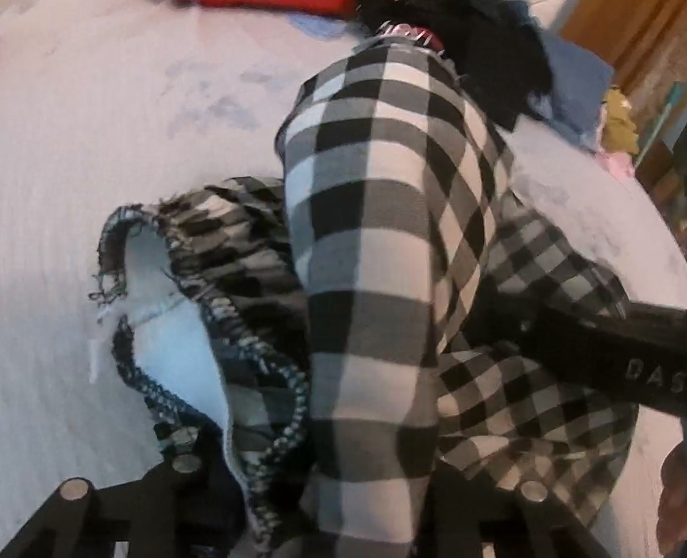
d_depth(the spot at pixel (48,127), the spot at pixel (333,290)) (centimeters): 10.9
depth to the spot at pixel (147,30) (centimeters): 28.0
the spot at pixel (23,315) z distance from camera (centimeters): 11.6
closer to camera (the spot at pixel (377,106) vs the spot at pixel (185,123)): spot at pixel (377,106)
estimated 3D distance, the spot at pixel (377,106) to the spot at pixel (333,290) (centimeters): 4.2
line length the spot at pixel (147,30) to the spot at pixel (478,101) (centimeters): 37.7
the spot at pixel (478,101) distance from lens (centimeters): 40.0
